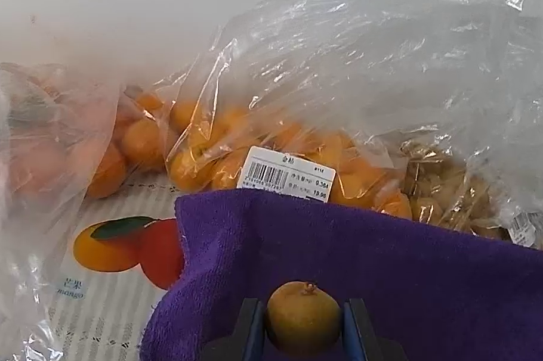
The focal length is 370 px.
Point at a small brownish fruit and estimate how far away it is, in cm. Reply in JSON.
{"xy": [304, 319], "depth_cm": 11.0}
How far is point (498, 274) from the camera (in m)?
0.210
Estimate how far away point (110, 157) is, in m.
0.210
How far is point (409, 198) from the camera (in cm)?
25.1
